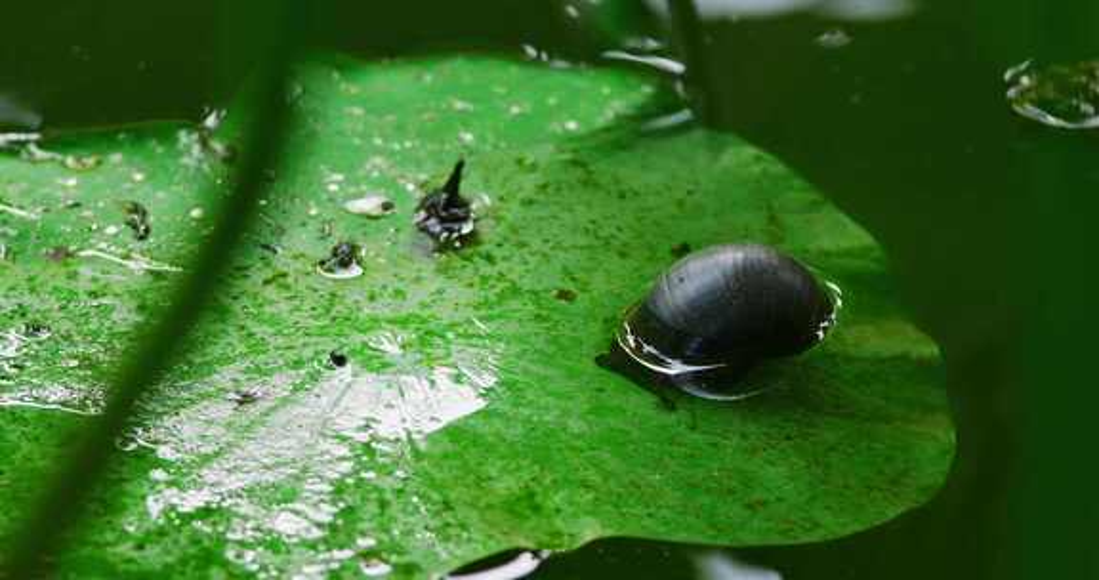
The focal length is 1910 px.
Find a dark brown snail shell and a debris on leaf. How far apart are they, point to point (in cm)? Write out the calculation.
Dark brown snail shell: pixel (724, 319), depth ≈ 32.9 cm
Debris on leaf: pixel (447, 214), depth ≈ 34.5 cm
Offset across the image ≈ 5.2 cm
Depth offset = 34.5 - 32.9 = 1.6 cm
Distance = √(offset across the image² + depth offset²) = √(5.2² + 1.6²) = 5.4 cm
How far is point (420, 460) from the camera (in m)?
0.30
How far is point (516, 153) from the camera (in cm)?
36.7
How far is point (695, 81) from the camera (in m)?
0.40
